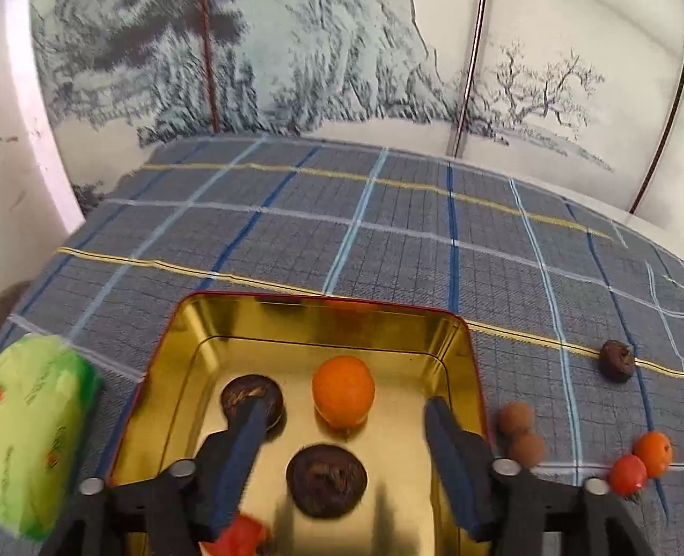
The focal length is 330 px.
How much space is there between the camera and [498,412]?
0.189 metres

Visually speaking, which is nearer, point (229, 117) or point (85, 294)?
point (85, 294)

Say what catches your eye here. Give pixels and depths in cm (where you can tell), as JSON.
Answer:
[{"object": "red fruit", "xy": [240, 535], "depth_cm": 11.0}, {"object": "orange", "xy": [343, 391], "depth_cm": 16.7}, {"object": "gold tin", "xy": [293, 315], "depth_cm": 20.3}, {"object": "green packet", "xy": [26, 430]}]

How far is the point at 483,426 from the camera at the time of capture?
137 millimetres

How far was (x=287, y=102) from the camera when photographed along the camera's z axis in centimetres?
57.4

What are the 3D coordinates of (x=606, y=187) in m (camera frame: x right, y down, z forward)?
(0.608, -0.234, 0.566)

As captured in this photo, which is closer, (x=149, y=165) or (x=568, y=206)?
(x=568, y=206)

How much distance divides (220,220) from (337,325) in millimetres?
205

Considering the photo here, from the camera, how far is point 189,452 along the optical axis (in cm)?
16.2

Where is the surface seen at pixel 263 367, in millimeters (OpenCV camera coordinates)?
(-53, 59, 210)

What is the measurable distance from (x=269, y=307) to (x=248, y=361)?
44 millimetres

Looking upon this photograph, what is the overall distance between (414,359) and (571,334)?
0.159m

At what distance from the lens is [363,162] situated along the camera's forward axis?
0.457 meters

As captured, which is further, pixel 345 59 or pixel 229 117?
pixel 229 117

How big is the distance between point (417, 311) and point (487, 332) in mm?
91

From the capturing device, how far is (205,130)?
60.5 cm

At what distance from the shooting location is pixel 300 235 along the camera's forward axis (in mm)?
319

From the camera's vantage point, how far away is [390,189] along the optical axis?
39.8 centimetres
